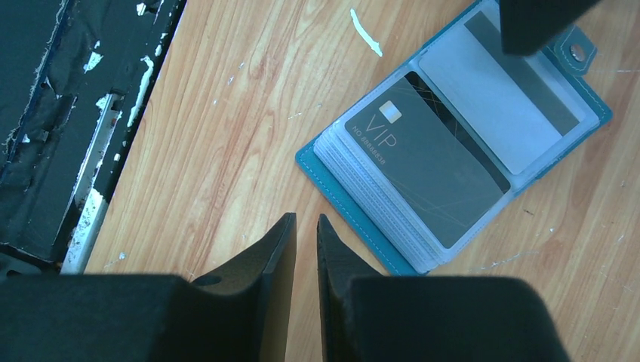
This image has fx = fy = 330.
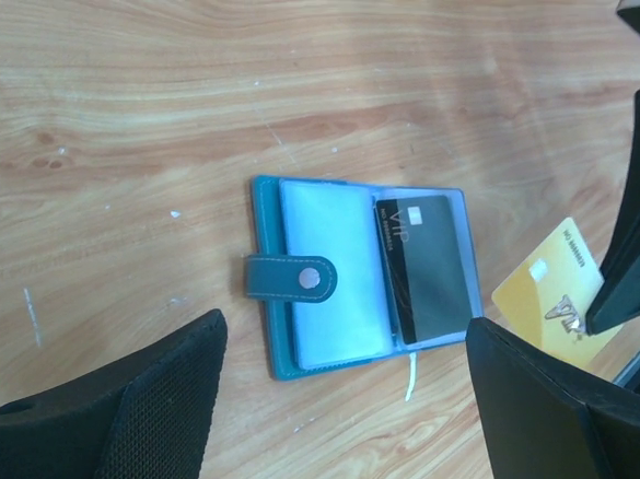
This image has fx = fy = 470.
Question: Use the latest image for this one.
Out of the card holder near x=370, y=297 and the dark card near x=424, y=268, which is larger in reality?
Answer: the card holder

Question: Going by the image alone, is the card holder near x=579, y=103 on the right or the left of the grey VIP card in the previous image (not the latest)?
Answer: right

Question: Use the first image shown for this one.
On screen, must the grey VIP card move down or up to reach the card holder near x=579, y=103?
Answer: up

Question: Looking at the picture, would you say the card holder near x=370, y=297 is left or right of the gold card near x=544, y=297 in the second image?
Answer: left

